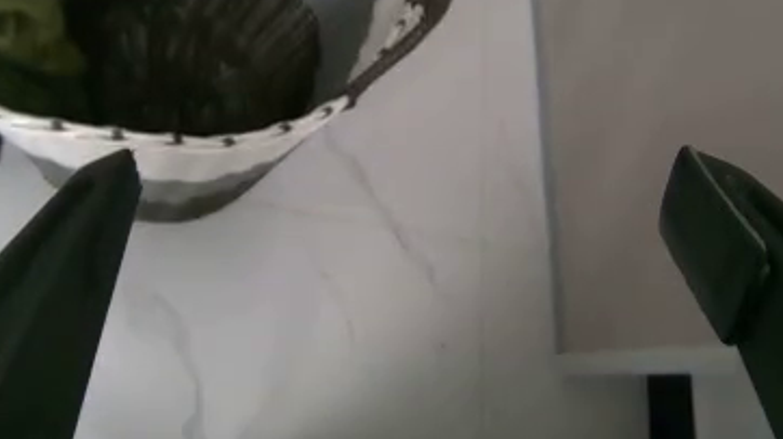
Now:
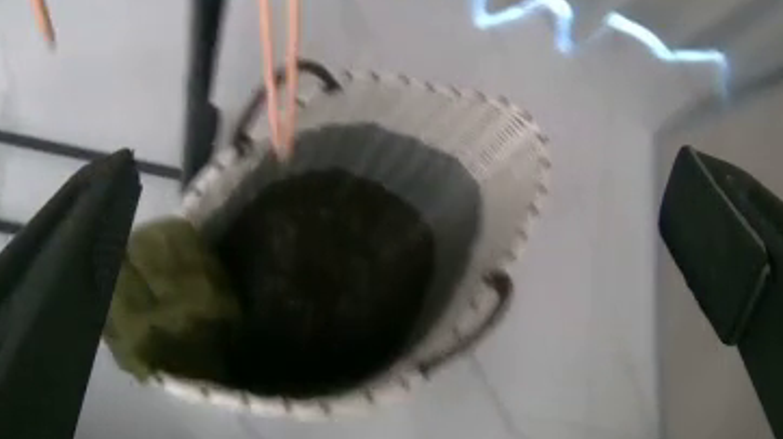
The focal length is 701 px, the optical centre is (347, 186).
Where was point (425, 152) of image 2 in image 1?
out of view
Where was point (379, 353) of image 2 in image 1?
hidden
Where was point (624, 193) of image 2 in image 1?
[502, 7]
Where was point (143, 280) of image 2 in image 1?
out of view
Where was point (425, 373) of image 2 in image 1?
[349, 96]
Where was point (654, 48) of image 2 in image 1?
out of view
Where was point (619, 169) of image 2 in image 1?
out of view
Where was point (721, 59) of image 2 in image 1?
out of view
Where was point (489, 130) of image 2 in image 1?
out of view
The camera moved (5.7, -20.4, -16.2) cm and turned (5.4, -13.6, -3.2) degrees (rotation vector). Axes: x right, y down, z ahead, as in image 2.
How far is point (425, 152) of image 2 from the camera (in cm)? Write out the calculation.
Same point in image 1: out of view, so can't triangulate
Depth ≈ 97.6 cm
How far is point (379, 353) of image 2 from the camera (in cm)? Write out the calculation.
Same point in image 1: hidden, so can't triangulate
Depth ≈ 103.1 cm
